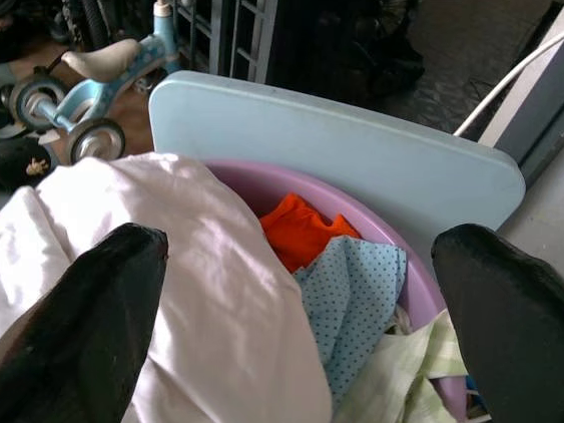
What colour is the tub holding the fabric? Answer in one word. Purple
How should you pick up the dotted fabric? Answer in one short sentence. Pinch a raised fold and lift it slowly so it doesn't drag other fabric along.
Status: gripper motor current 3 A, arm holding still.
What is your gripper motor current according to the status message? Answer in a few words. 3 A
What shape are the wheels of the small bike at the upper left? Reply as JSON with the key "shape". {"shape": "round"}
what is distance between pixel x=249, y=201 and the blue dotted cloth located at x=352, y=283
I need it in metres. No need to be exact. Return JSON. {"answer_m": 0.12}
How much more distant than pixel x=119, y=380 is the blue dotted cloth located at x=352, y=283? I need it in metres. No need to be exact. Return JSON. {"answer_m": 0.28}
